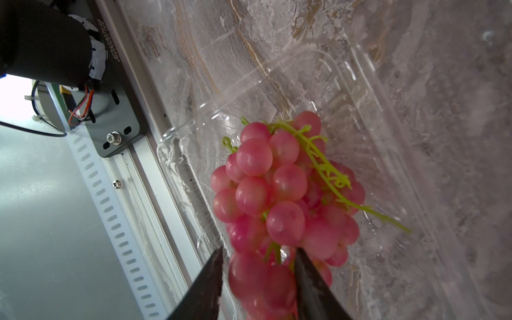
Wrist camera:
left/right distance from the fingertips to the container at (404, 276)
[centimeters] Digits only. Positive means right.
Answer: 11.9
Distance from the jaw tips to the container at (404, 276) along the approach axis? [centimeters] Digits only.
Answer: 2.8
